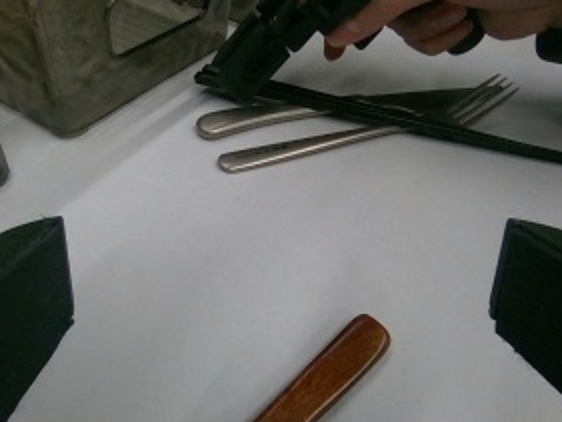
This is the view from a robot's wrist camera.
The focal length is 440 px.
checking depth order, the fork at (x=377, y=131) or the wooden handle at (x=319, y=379) nearer the camera?
[1] the wooden handle
[2] the fork
1
Need to know if the surface at (x=483, y=215) is further from the camera than the surface at (x=51, y=289).
[1] Yes
[2] No
1
Compare the depth of the surface at (x=511, y=109) and the surface at (x=493, y=5). Which is farther?
[1] the surface at (x=511, y=109)
[2] the surface at (x=493, y=5)
1
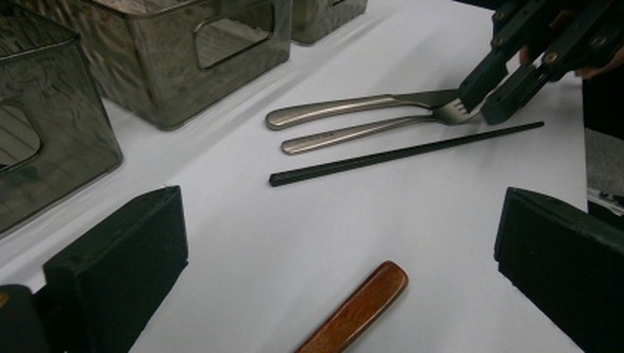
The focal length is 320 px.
checking depth order, the brown wooden handle at (x=358, y=308) or the metal knife at (x=346, y=109) nearer the camera?
[1] the brown wooden handle
[2] the metal knife
1
Need to know if the surface at (x=277, y=337) is further from the camera than the surface at (x=477, y=121).
[1] No
[2] Yes
1
Compare the depth of the surface at (x=227, y=311) and the surface at (x=571, y=193). Which is farther?
[1] the surface at (x=571, y=193)
[2] the surface at (x=227, y=311)
1
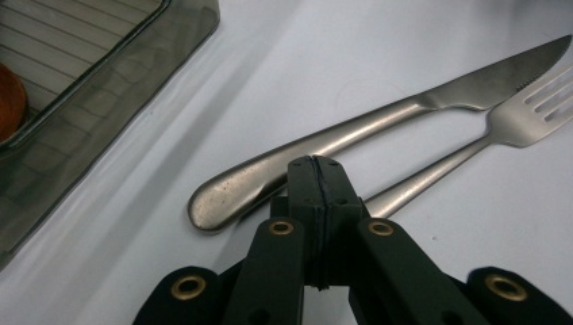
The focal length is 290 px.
checking depth order, the steel knife at (x=352, y=127) or the surface at (x=538, y=52) nearer the camera?
[1] the surface at (x=538, y=52)
[2] the steel knife at (x=352, y=127)
2
Need to know if the surface at (x=162, y=274) is further from the camera than the steel fork at (x=473, y=145).
[1] No
[2] Yes
1
Compare the depth of the surface at (x=53, y=310) and the surface at (x=537, y=217). Which is farther?
[1] the surface at (x=53, y=310)
[2] the surface at (x=537, y=217)
2
